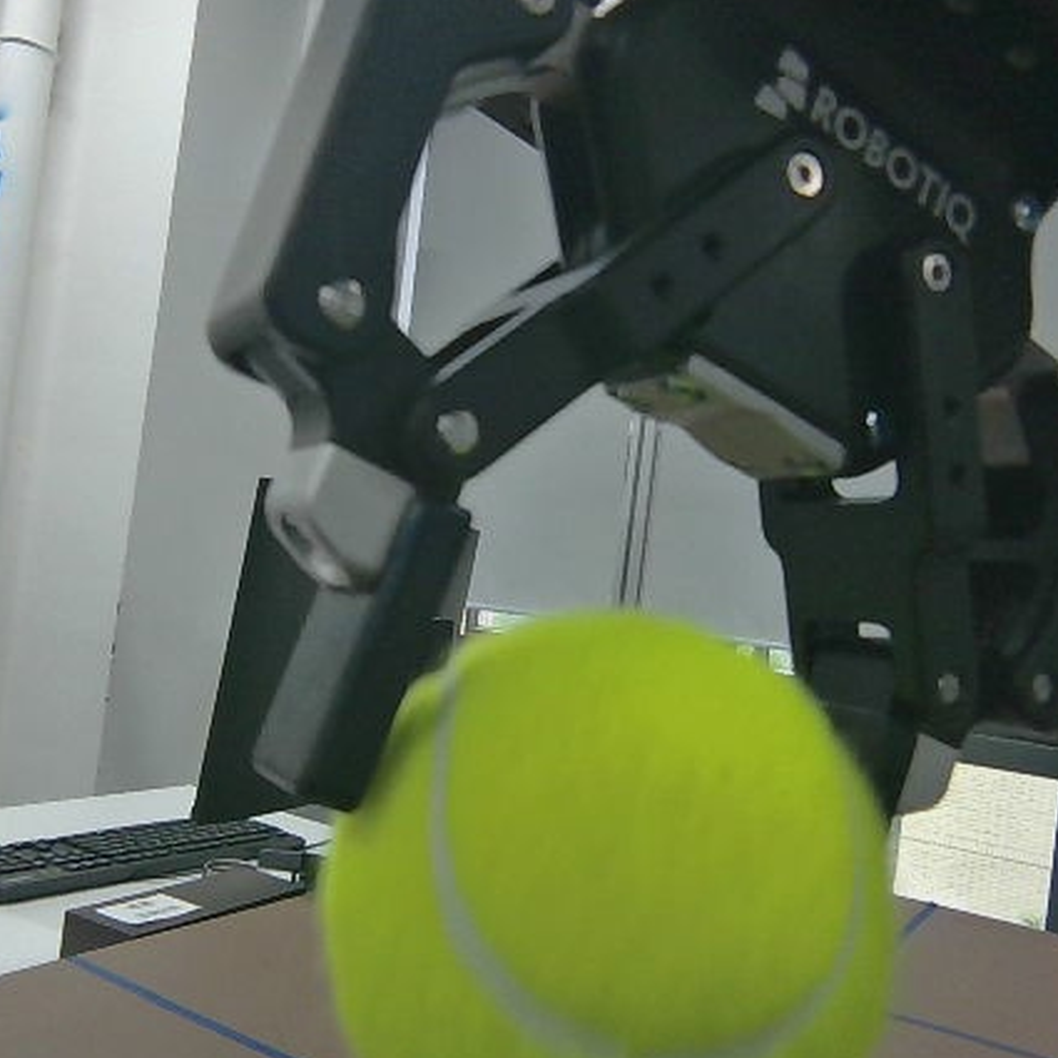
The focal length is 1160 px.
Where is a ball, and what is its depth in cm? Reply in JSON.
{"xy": [606, 914], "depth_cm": 12.3}
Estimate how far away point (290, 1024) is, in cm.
70.3
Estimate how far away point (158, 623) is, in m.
2.426
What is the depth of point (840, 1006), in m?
0.132
